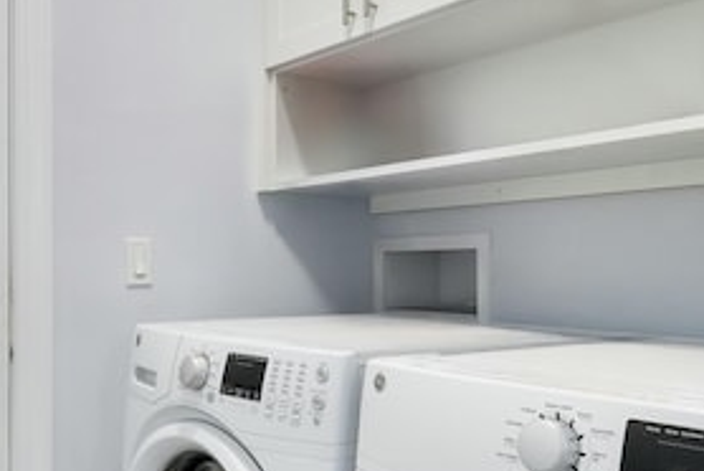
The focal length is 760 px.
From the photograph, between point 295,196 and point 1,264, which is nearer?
point 1,264

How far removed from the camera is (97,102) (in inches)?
64.9

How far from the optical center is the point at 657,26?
1.62 metres

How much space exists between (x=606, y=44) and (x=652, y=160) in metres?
0.28

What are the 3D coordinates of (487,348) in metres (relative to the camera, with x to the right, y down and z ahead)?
(0.22, 0.19, 1.32)

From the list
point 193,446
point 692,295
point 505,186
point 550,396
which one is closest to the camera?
point 550,396

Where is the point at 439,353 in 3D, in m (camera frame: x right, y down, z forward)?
(0.13, 0.19, 1.22)

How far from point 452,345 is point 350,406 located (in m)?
0.29

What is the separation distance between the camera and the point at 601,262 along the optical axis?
170 cm

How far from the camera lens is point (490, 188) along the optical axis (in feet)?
6.15

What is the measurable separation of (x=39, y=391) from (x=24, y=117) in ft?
1.90

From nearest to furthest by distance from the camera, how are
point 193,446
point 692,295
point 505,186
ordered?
point 193,446, point 692,295, point 505,186

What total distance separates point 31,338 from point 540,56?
1.27 metres

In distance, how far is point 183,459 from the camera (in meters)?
1.37

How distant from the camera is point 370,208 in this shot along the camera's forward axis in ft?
7.14

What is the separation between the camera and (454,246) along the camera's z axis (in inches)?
77.5

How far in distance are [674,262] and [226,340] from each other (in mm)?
894

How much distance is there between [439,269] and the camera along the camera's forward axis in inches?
86.2

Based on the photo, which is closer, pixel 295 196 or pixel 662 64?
pixel 662 64

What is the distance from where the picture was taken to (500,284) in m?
1.87

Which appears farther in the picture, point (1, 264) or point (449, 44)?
point (449, 44)

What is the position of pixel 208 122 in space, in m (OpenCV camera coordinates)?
(-0.36, -0.27, 1.85)

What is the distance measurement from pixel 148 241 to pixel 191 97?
373mm
